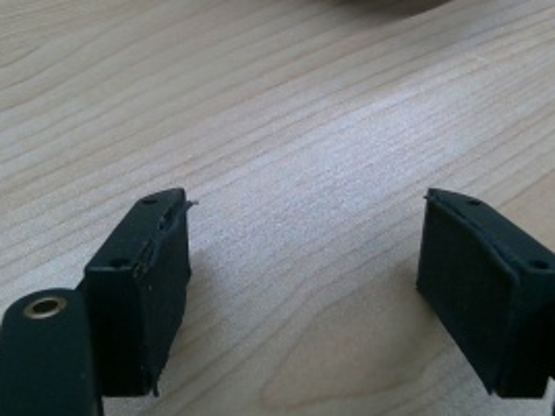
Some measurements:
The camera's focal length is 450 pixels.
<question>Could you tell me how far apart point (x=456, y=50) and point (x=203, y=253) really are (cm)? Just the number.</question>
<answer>10.6</answer>
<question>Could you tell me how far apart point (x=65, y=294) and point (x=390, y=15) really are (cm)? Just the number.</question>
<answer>14.0</answer>
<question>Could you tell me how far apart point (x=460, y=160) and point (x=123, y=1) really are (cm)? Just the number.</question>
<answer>12.6</answer>
